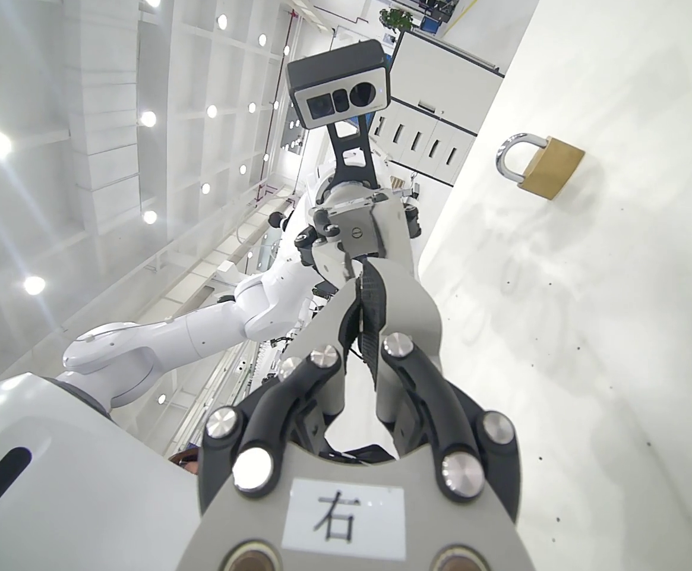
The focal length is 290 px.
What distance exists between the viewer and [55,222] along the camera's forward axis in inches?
120.25

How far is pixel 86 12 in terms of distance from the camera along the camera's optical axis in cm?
236.9

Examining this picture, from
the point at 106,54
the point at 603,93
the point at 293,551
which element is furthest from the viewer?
the point at 106,54

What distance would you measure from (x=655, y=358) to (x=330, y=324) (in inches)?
6.33

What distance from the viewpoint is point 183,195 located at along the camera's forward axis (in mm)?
4847

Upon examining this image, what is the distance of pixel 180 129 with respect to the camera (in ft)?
13.739

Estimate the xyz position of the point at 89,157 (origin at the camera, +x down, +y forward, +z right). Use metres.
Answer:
(-1.485, 3.102, -2.983)

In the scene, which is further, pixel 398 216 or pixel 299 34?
pixel 299 34

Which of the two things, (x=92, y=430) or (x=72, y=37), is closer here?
(x=92, y=430)

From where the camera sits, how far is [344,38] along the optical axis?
5522 mm

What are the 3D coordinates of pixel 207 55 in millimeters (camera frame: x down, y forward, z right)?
(-3495, 4043, -2088)

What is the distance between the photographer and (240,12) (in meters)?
4.226

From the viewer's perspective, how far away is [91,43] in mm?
2563

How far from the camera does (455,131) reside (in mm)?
1868

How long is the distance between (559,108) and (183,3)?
517.9 cm

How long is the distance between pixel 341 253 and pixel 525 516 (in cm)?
21.9

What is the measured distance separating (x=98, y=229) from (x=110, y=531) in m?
4.576

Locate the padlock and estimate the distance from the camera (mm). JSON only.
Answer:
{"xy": [543, 165], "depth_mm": 221}
